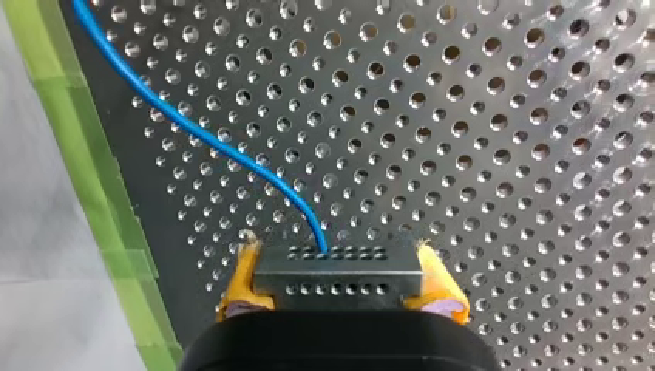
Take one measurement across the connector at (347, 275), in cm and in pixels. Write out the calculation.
Physical size ≈ 3.9 cm
Edges: (255, 279), (420, 273)
Apparent size = sqrt((420 - 255)^2 + (279 - 273)^2) = 165 px
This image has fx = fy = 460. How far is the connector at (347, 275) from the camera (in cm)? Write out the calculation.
Distance from the camera = focal length * physical size / apparent size = 460 * 3.9 / 165 = 10.9 cm
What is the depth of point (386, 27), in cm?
24.4
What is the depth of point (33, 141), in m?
0.326
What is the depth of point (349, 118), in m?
0.273
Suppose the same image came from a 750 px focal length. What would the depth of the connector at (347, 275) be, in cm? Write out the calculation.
Distance from the camera = focal length * physical size / apparent size = 750 * 3.9 / 165 = 17.7 cm
